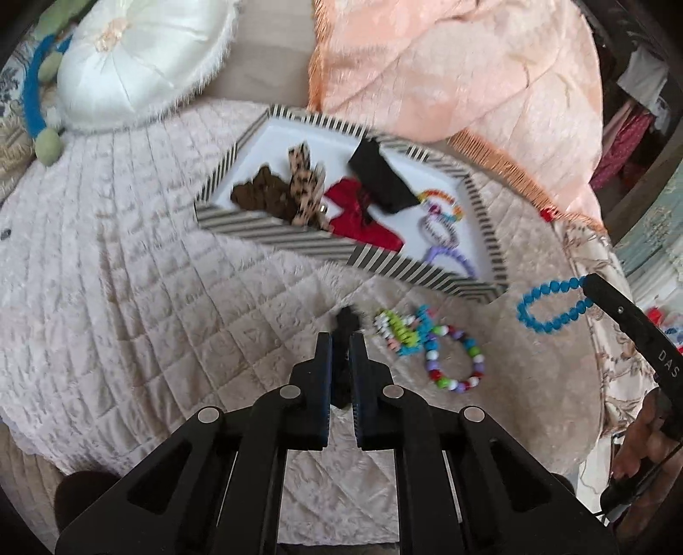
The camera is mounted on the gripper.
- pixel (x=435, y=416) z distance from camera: 70 millimetres
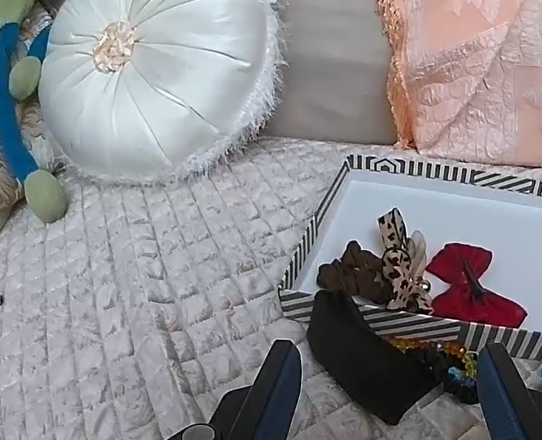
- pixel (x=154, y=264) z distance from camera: 450 millimetres
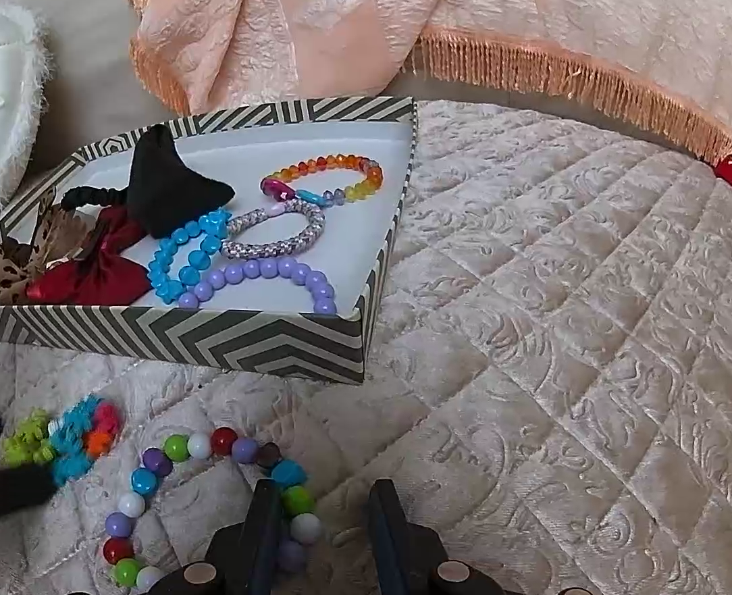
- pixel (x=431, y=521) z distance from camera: 110 millimetres
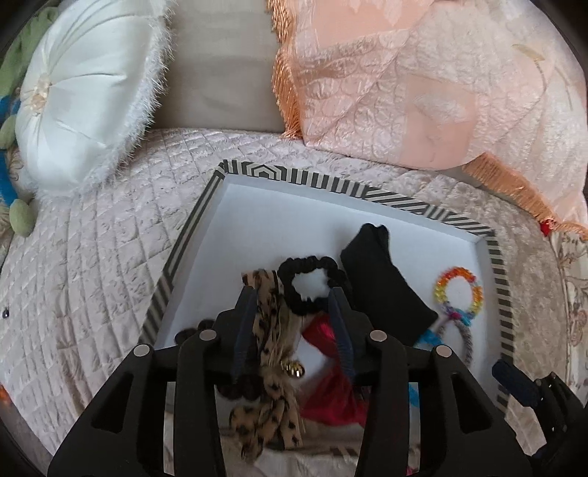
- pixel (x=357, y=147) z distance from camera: 282 millimetres
